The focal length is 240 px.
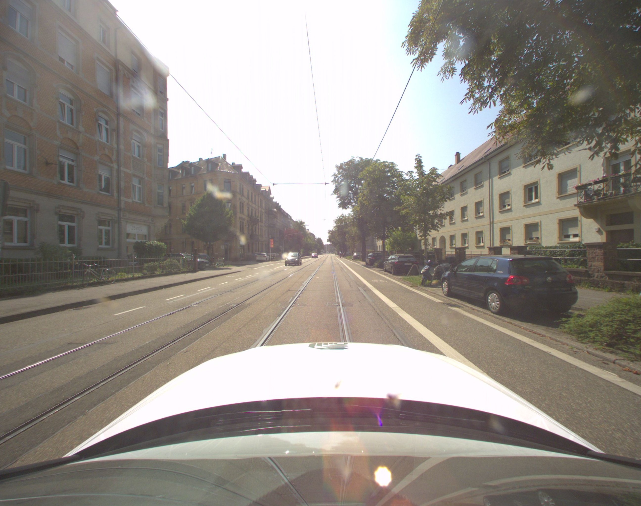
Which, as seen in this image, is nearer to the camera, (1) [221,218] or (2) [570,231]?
(2) [570,231]

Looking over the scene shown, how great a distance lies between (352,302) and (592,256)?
872cm

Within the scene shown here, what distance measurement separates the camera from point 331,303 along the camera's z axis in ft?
23.7

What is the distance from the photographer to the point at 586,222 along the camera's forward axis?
1425cm

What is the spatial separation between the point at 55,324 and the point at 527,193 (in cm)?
2626

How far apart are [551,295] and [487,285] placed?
4.14 feet

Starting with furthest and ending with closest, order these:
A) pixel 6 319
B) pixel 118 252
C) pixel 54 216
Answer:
pixel 118 252 > pixel 54 216 > pixel 6 319

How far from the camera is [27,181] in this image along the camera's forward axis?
43.9 ft

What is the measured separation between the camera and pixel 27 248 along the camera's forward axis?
13.2 metres

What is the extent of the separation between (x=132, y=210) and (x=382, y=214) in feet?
70.4

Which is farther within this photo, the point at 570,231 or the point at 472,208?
the point at 472,208

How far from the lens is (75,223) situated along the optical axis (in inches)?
633

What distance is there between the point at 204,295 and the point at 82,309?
337 cm

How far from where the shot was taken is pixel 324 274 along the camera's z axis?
1688 cm

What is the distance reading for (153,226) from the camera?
892 inches

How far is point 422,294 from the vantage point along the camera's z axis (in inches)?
359

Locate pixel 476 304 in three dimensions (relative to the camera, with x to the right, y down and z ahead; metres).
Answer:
(4.59, 1.59, 7.24)

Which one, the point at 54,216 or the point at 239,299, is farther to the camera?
the point at 54,216

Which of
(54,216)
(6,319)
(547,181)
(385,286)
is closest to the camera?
(6,319)

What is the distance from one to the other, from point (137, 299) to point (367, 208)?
775 inches

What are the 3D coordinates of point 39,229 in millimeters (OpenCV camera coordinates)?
(-16517, -1263, 13869)

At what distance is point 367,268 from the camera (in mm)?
23293

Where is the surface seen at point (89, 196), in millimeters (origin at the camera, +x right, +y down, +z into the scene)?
(-16463, -3796, 16736)
